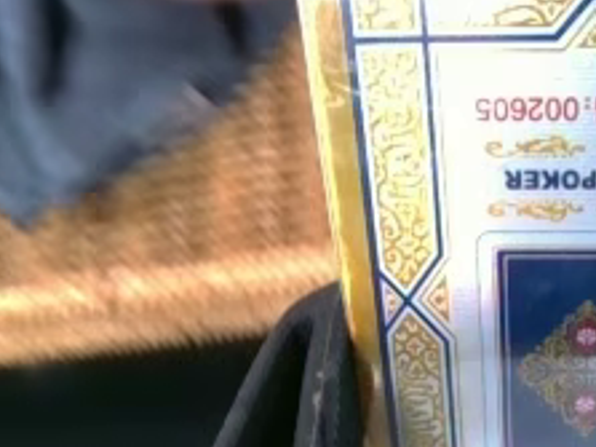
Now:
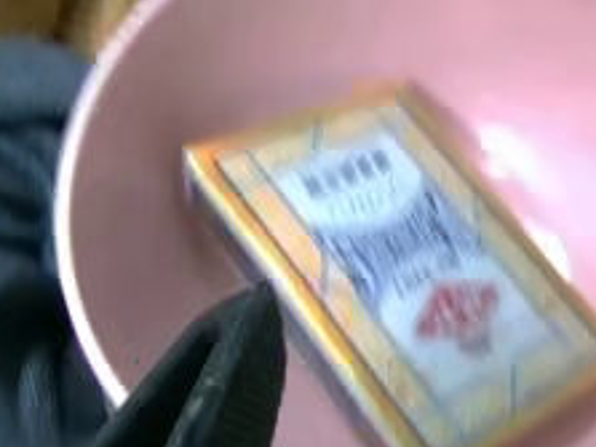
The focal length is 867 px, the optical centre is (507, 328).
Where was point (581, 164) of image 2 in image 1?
out of view
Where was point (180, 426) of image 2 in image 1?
on the gripper
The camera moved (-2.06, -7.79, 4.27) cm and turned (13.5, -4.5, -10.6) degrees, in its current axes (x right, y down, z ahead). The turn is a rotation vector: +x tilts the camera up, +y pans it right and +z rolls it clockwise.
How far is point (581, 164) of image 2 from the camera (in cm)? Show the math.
In image 1: out of view, so can't triangulate
Estimated depth: about 24.5 cm
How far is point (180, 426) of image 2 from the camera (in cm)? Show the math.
In image 1: it moves with the camera, so can't triangulate
Estimated depth: about 9.6 cm
